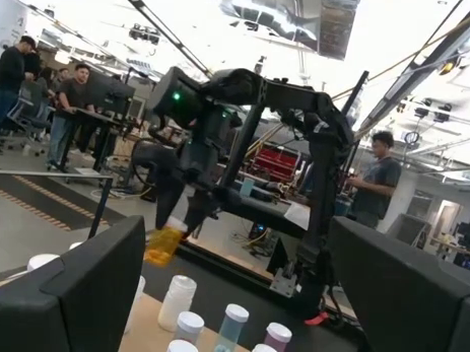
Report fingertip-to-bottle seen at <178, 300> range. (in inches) 12.2
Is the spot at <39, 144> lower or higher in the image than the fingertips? higher
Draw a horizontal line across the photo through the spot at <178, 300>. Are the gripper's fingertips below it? no
